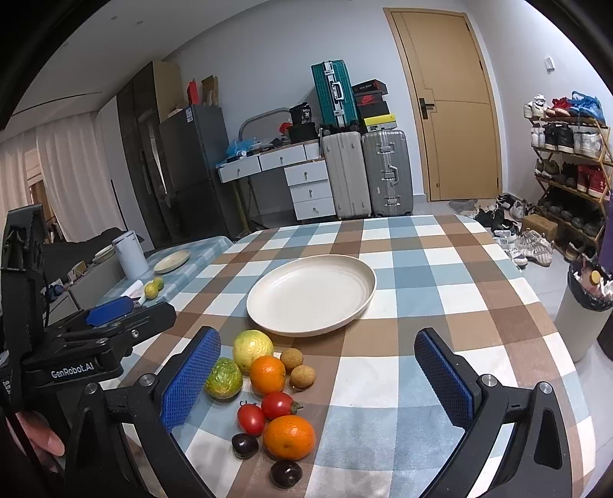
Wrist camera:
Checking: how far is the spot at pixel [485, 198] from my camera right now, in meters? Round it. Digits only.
2.29

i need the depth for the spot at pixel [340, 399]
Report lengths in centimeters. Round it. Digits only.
20

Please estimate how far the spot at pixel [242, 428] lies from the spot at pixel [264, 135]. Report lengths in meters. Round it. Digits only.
2.54

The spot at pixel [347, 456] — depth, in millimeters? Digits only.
148

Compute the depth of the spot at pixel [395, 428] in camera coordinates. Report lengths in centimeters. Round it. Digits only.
16

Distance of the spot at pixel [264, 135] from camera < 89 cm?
no

